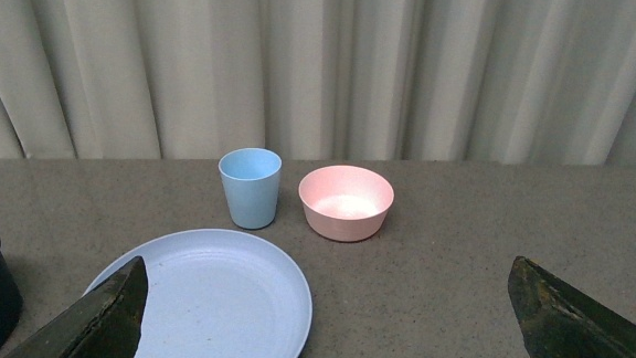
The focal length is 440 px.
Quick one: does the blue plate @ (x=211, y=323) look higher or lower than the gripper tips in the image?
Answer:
Lower
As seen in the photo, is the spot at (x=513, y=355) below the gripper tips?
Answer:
Yes
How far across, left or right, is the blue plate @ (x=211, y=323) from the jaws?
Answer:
Left 7.9 centimetres
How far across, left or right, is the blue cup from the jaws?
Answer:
Left 4.7 centimetres
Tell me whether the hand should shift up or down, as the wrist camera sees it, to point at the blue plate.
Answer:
Down
